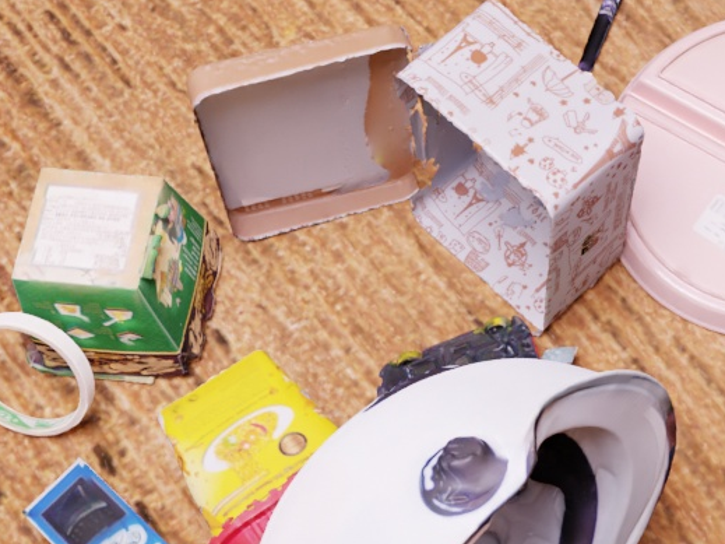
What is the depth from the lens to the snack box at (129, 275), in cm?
80.9
